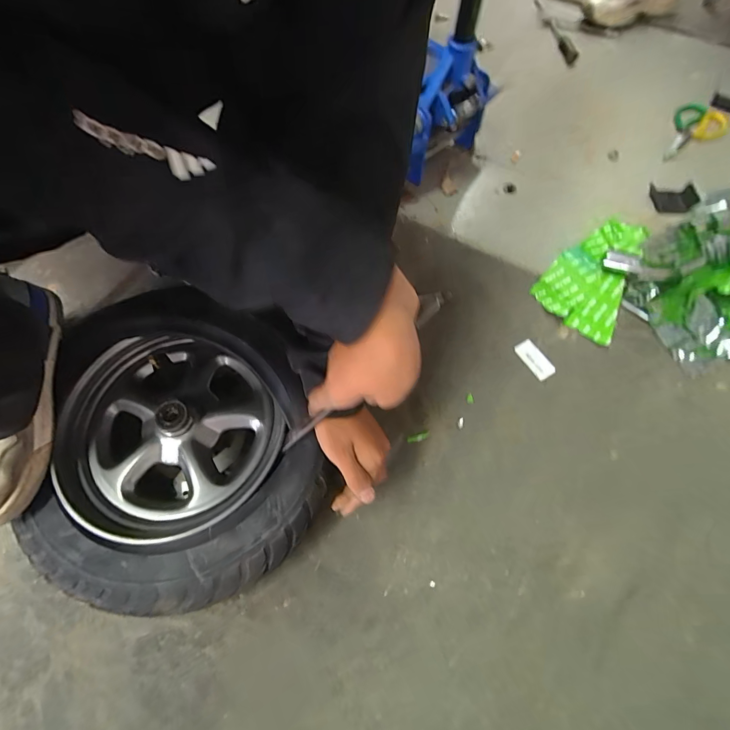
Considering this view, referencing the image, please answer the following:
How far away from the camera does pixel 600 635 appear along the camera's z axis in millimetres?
424

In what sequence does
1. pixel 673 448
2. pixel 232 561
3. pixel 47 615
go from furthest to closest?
pixel 673 448, pixel 47 615, pixel 232 561

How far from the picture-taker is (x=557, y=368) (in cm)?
56.4

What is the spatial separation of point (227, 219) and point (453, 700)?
0.504 metres

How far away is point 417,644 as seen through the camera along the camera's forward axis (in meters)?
0.420

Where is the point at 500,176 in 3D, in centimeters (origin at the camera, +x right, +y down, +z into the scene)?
(27.2, -38.1, 76.1)

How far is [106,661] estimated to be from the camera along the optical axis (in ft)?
1.351

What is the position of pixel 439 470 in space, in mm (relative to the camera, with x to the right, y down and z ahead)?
(97, 137, 492)

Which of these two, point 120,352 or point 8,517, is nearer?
point 8,517

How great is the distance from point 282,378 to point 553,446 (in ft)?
1.228

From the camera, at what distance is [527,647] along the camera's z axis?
420 millimetres

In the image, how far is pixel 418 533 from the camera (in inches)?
18.21

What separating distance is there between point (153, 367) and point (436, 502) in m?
0.407

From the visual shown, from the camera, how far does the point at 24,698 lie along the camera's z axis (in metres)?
0.398

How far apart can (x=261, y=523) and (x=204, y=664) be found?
17.6 cm

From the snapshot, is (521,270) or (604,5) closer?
(521,270)

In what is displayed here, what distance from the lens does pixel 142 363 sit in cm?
49.8

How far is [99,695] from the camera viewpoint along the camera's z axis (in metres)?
0.401

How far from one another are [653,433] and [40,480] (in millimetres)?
817

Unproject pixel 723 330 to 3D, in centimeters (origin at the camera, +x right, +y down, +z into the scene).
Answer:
(57.6, -5.6, 60.7)

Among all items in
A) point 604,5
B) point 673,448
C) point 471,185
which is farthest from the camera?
point 604,5

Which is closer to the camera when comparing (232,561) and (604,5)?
(232,561)

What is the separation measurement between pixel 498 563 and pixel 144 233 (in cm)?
48.8
